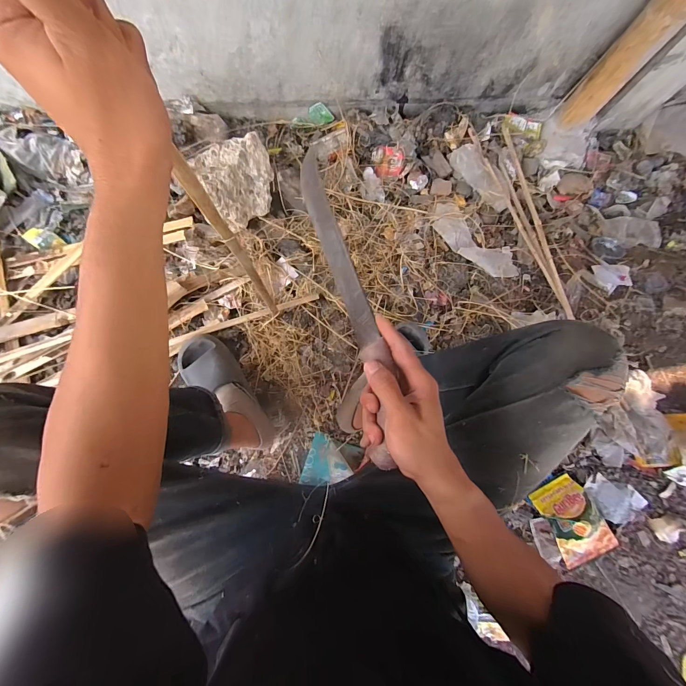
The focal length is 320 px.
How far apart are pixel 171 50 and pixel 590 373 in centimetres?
102.2

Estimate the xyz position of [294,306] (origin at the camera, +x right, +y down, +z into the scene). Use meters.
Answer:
(-0.127, -0.095, 0.824)

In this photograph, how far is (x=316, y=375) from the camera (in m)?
0.787

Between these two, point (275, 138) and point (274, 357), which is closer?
point (274, 357)

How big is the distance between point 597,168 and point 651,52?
0.901 feet

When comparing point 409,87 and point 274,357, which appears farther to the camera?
point 409,87

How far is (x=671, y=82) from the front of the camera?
876mm

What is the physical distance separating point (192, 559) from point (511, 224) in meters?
1.087

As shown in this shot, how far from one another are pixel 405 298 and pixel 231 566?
671 millimetres

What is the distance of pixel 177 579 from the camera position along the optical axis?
37.1 cm

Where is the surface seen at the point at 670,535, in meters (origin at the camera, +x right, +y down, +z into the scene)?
(0.783, 0.459, 0.757)

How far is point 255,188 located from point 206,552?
0.789 m

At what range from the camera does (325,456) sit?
76.7 cm

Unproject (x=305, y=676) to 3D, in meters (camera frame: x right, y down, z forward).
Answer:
(-0.042, 0.366, 0.348)

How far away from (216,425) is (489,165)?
1.037m

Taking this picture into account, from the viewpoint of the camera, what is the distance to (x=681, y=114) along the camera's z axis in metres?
1.010

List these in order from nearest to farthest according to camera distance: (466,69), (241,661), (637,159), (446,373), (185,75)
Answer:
(241,661)
(446,373)
(185,75)
(466,69)
(637,159)

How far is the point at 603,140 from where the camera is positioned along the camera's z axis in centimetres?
102.1

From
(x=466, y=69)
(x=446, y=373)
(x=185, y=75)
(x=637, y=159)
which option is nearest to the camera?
(x=446, y=373)

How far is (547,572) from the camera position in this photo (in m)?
0.338

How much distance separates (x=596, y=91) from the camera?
866mm

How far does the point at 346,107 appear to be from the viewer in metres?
0.910

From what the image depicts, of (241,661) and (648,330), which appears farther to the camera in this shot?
(648,330)
